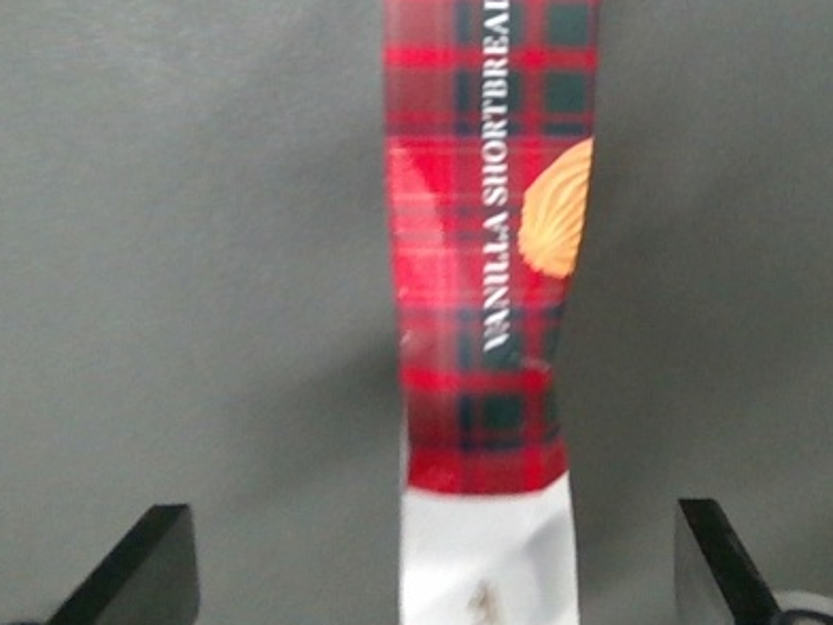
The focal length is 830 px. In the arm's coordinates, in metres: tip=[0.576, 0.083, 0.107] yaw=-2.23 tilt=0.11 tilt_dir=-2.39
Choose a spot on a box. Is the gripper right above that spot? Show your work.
Box: at (489, 256)
Where the gripper would land: (429, 502)
Offset right in the picture ≈ 0.013 m
Offset up in the picture ≈ 0.050 m
Picture right, in the arm's axes = (cos(yaw), sin(yaw)) = (cos(-2.23), sin(-2.23)) = (-0.612, -0.790)
Picture up, in the arm's axes = (-sin(yaw), cos(yaw)) = (0.790, -0.612)
Move = offset right × picture right + offset up × picture up = 0.013 × (-0.612, -0.790) + 0.050 × (0.790, -0.612) = (0.032, -0.041) m
Goal = tip + move = (0.576, 0.083) + (0.032, -0.041) = (0.608, 0.042) m
Length of the move = √(0.032² + (-0.041)²) = 0.052 m
Lined up (within 0.02 m)? 0.052 ≥ 0.02, so no
